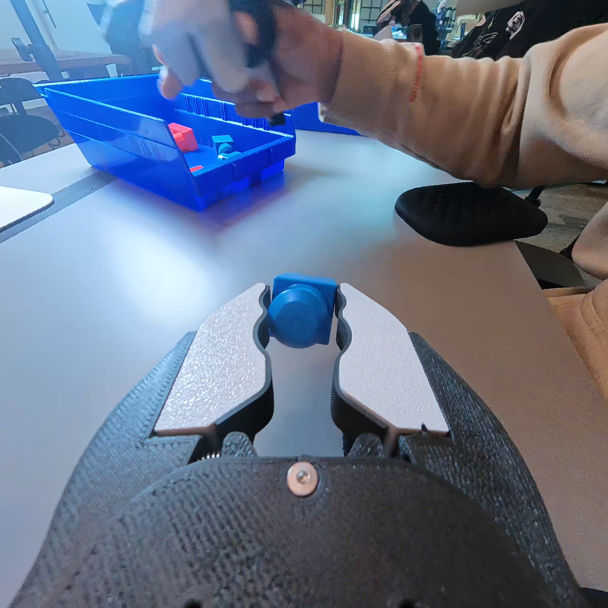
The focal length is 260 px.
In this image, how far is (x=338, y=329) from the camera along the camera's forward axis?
105 millimetres

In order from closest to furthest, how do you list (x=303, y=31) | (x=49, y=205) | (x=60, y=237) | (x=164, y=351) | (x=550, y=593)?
(x=550, y=593), (x=164, y=351), (x=303, y=31), (x=60, y=237), (x=49, y=205)

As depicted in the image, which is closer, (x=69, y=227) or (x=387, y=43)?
(x=387, y=43)

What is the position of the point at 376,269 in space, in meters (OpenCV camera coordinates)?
(0.076, -0.036, 0.267)

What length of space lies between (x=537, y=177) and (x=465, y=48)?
84.6 centimetres

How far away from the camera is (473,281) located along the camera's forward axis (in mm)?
259

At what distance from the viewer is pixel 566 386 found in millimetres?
183

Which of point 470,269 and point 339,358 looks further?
point 470,269

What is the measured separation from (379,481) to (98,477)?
5.8cm

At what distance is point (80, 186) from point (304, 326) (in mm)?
456

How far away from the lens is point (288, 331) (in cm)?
10.9

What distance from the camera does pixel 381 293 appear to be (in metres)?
0.243

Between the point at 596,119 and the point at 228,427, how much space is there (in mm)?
393

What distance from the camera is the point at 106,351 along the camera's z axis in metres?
0.190

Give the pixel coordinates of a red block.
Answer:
(182, 140)

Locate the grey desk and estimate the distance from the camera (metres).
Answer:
[131, 279], 0.244 metres

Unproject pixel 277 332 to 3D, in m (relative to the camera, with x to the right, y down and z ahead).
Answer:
(-0.011, 0.012, 0.110)

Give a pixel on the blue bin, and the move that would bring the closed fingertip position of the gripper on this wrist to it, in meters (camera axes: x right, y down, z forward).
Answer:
(171, 154), offset (-0.144, -0.154, 0.133)

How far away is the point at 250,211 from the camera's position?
342 millimetres

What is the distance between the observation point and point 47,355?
0.186 meters

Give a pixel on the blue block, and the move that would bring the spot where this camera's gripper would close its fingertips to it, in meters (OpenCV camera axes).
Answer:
[301,312], offset (-0.001, 0.012, -0.038)
